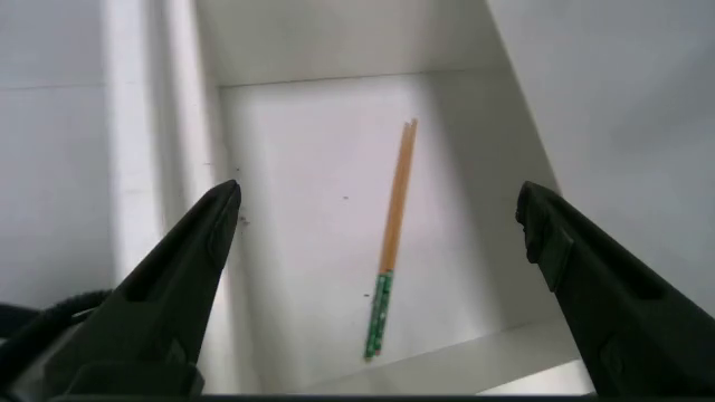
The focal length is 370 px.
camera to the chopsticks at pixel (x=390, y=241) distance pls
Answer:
32.1 centimetres
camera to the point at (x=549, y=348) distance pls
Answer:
22.9 centimetres
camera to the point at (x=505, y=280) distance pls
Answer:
33.1 centimetres
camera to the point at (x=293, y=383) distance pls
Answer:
29.1 centimetres
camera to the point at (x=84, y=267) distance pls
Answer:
61.0 centimetres
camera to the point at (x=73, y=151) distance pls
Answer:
65.4 centimetres
